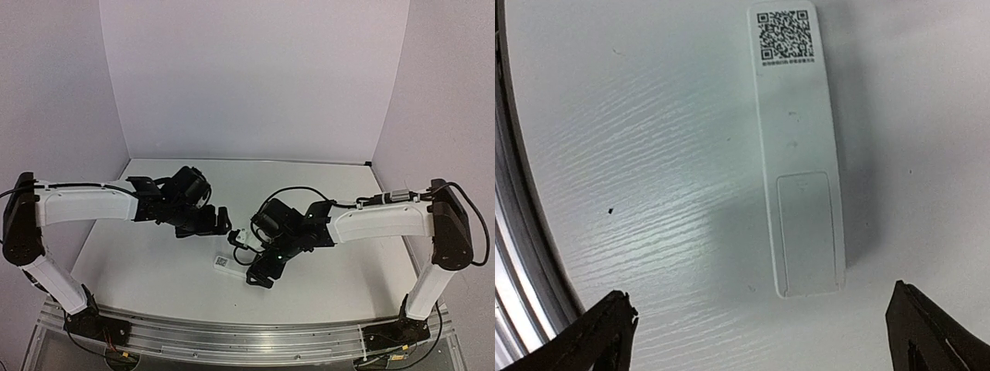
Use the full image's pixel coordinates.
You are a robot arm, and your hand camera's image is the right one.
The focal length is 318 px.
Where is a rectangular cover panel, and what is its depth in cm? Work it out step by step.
Location: (810, 227)
Opposite edges: (781, 236), (832, 231)
Apparent size = √((832 − 781)² + (236 − 231)²) = 51 px
Real size ≈ 2.4 cm
Distance from the camera = focal length × real size ÷ apparent size = 318 × 2.4 ÷ 51 = 15.0 cm
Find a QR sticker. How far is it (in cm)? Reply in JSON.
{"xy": [786, 38], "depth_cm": 14.7}
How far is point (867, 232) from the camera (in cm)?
16.4
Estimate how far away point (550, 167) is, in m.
0.17
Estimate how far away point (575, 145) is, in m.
0.17
